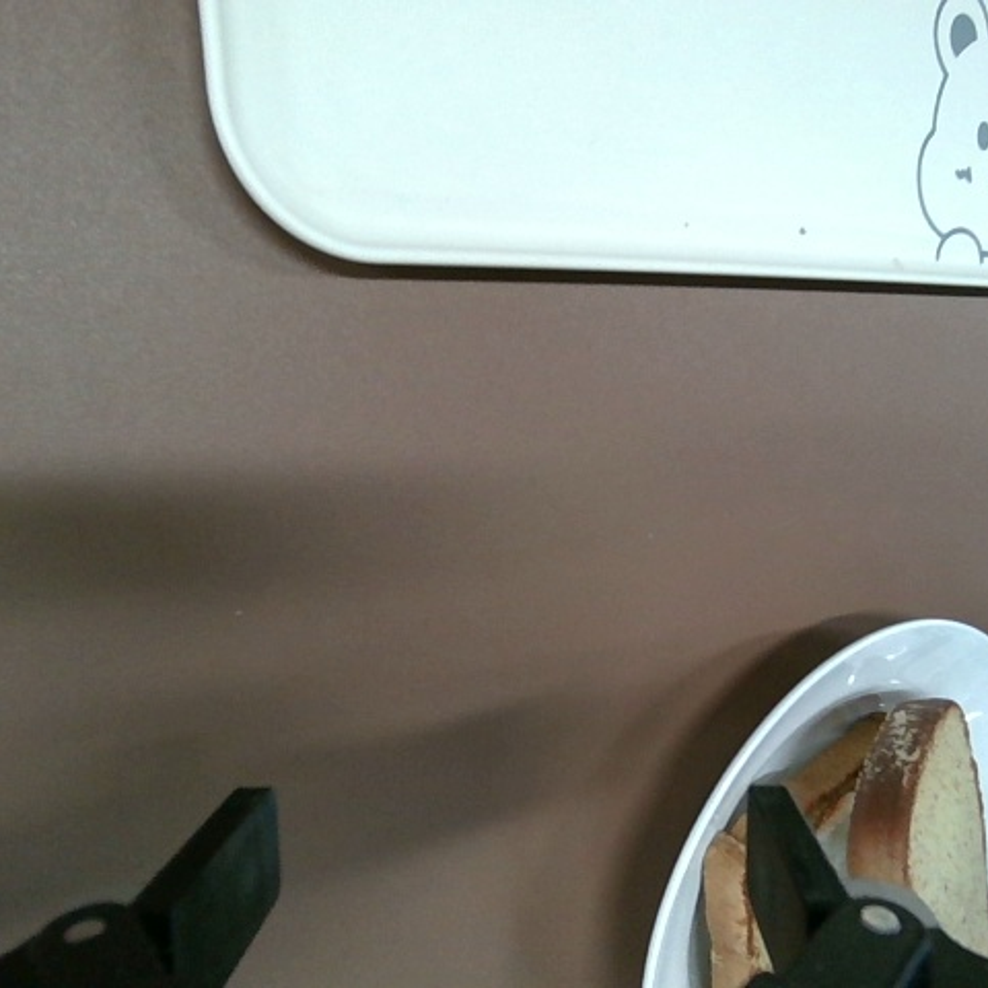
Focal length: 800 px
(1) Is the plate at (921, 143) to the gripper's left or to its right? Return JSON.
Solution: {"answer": "right"}
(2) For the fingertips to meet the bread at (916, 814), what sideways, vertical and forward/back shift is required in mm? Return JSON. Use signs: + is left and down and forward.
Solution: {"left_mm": -121, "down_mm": 43, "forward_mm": 82}
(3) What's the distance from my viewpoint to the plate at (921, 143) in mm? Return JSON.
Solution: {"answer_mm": 296}
